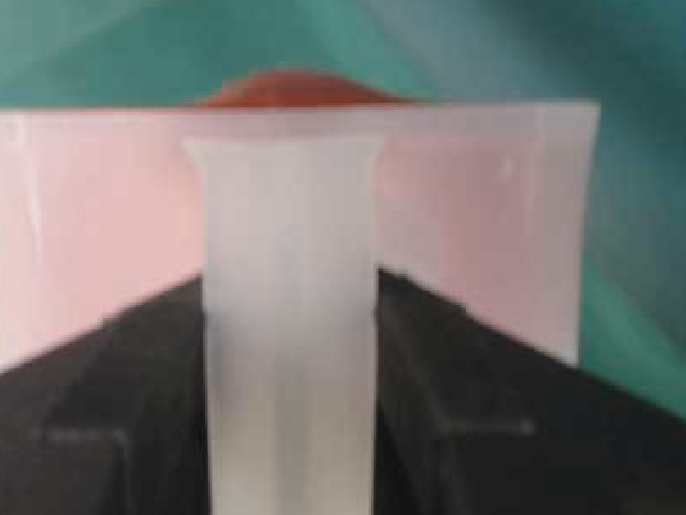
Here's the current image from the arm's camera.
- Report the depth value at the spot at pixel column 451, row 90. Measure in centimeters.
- Roughly 46.2 cm.
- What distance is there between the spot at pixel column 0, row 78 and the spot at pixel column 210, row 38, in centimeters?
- The distance is about 9.4 cm.
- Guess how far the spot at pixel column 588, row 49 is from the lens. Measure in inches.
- Approximately 17.0 in.
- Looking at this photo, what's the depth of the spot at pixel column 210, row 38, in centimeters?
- Roughly 48.3 cm.
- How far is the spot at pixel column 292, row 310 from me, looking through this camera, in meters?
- It's roughly 0.134 m from the lens.
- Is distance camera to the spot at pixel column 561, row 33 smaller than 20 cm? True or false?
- false
